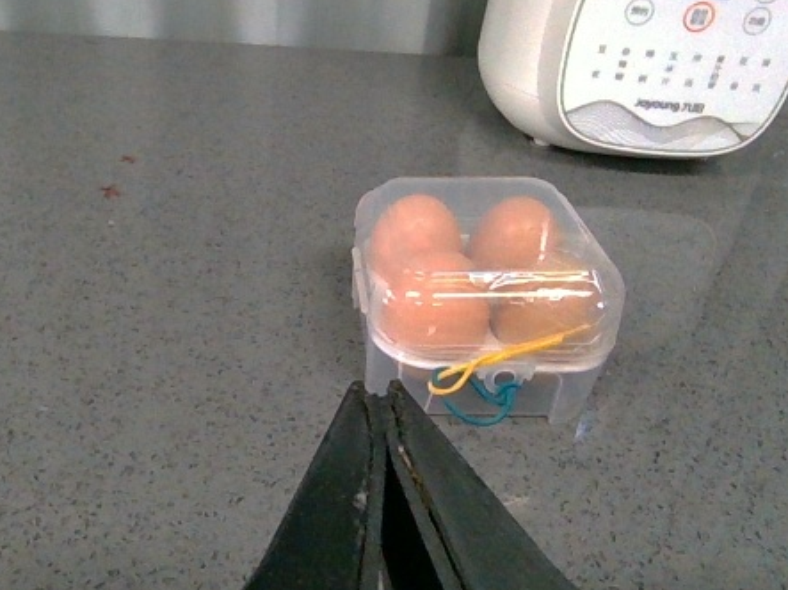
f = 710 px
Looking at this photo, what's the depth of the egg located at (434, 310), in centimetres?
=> 26.7 centimetres
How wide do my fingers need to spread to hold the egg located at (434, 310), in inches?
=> 1.5 inches
